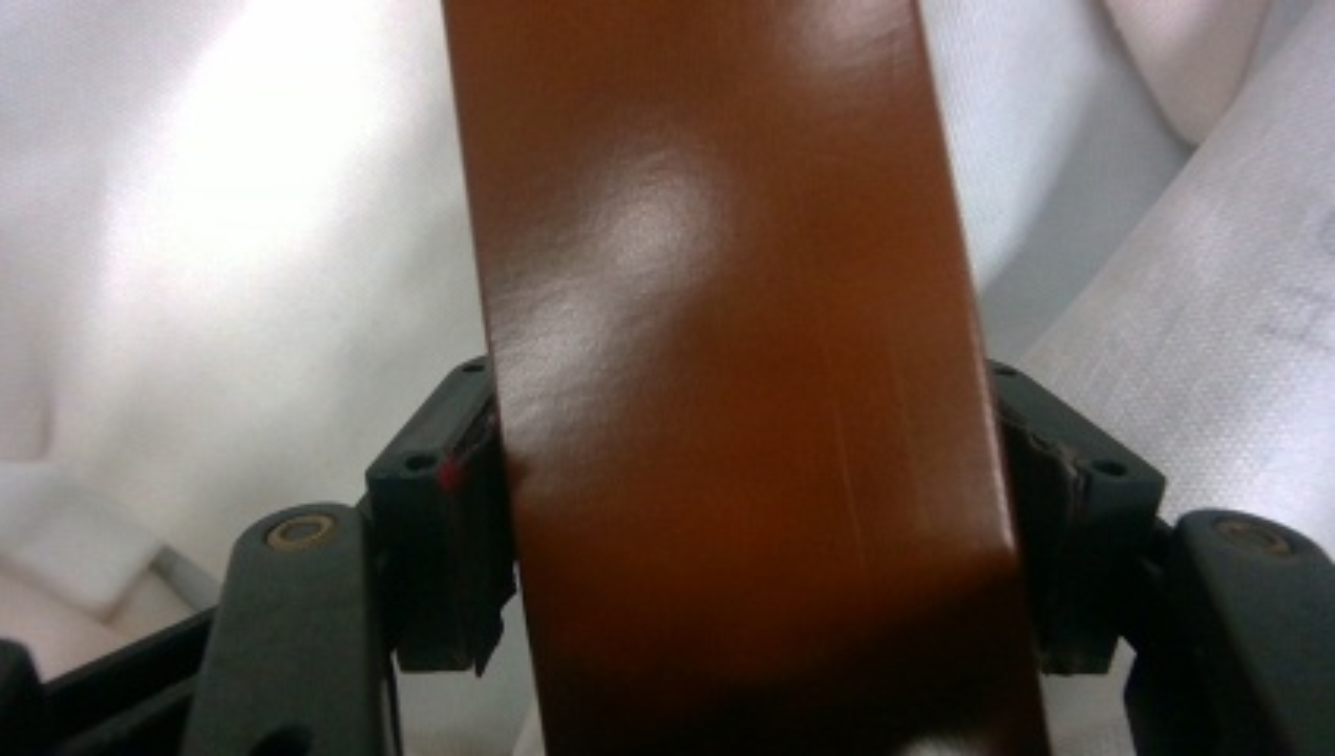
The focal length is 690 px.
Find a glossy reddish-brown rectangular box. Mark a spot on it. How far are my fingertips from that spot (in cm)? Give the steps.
Where the fingertips would meet: pixel (728, 390), depth ~ 11.2 cm
Glossy reddish-brown rectangular box: pixel (725, 348), depth ~ 7.2 cm
Ahead = object depth - fingertip depth = 7.2 - 11.2 = -4.0 cm
Right of the fingertips ~ -0.4 cm
Down from the fingertips ~ -0.5 cm
Straight-line distance = sqrt(ahead**2 + right**2 + down**2) = sqrt((-4.0)**2 + (-0.4)**2 + (-0.5)**2) = 4.1 cm
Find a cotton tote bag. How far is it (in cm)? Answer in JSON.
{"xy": [206, 253], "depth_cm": 13.5}
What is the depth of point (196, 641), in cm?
6.6
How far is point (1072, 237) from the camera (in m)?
0.126
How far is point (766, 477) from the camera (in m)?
0.071
